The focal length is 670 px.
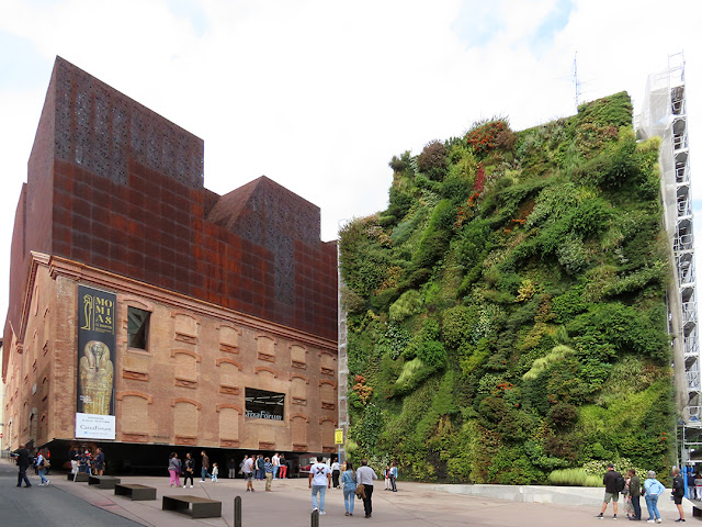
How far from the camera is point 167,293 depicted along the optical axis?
119 ft

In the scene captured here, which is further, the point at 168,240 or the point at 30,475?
the point at 168,240

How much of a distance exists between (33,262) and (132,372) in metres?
8.39

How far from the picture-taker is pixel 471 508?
2317 centimetres

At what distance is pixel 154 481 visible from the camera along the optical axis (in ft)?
99.4

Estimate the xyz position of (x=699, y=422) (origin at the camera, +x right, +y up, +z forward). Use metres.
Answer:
(14.70, -6.69, 28.20)

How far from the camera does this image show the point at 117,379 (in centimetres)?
3244

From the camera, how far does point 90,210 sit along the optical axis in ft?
107

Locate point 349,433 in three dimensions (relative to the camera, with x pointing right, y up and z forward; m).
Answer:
(-0.09, -9.42, 37.12)

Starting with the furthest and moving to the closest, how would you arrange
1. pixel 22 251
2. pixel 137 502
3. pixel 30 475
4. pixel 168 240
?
pixel 22 251 → pixel 168 240 → pixel 30 475 → pixel 137 502

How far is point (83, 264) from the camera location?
104 ft

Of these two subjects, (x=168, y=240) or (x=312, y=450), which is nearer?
(x=168, y=240)

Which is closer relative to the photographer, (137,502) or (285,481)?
(137,502)

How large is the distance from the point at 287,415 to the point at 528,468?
18.7 m

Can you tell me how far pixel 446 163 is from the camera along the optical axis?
37500mm

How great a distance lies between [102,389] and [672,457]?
2505 centimetres

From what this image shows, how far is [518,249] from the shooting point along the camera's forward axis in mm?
32188

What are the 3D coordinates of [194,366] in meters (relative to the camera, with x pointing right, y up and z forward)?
(-8.68, -5.69, 37.09)

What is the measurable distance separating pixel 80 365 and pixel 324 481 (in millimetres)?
17090

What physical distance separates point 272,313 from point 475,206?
1615cm

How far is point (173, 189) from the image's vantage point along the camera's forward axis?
3766 centimetres

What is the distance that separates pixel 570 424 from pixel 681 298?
7893mm

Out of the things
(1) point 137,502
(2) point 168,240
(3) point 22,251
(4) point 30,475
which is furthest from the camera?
(3) point 22,251
